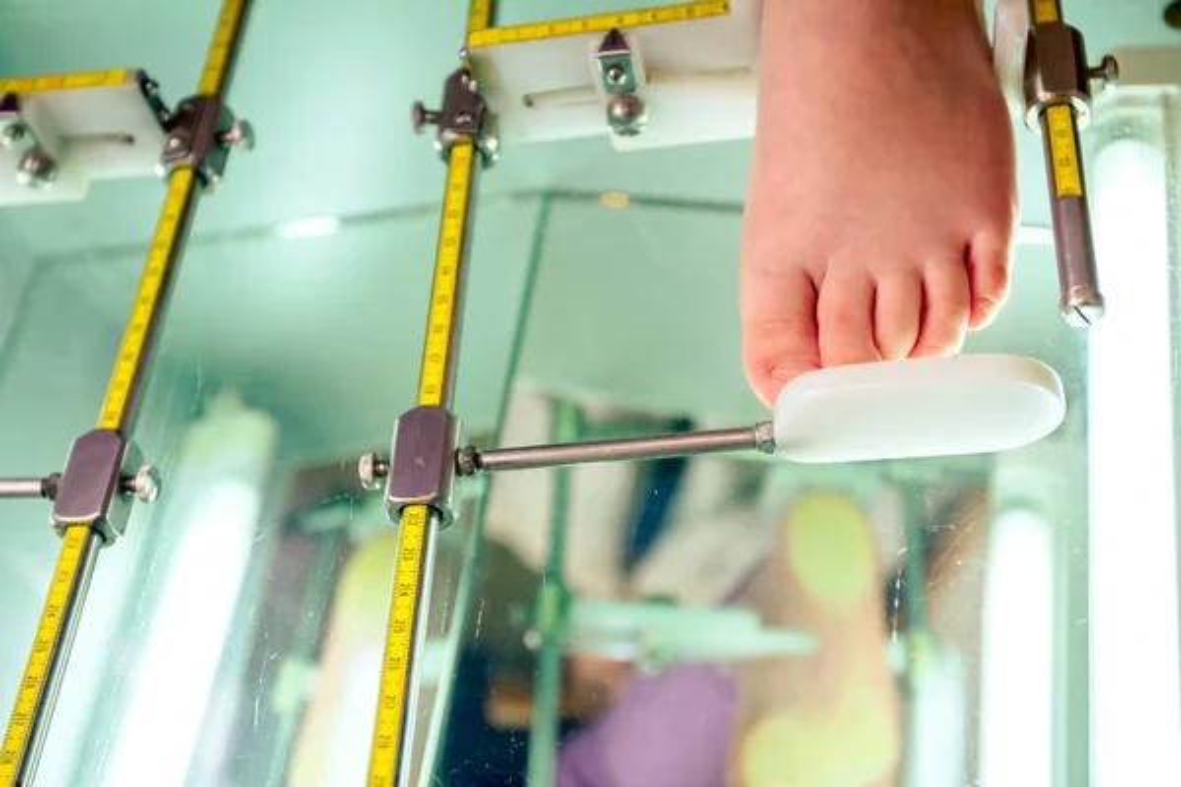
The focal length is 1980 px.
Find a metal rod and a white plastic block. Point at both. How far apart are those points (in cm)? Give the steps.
Metal rod: pixel (622, 451), depth ≈ 57.5 cm
White plastic block: pixel (918, 410), depth ≈ 52.3 cm
Gap in the image plane ≈ 7.8 cm
Depth gap = 57.5 − 52.3 = 5.2 cm
Straight-line distance = √(gap in the image plane² + depth gap²) = √(7.8² + 5.2²) = 9.4 cm
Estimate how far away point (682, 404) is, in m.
0.63
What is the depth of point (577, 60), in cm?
66.0
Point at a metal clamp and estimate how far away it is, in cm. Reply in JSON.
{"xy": [418, 463], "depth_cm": 58.2}
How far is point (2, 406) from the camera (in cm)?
68.9
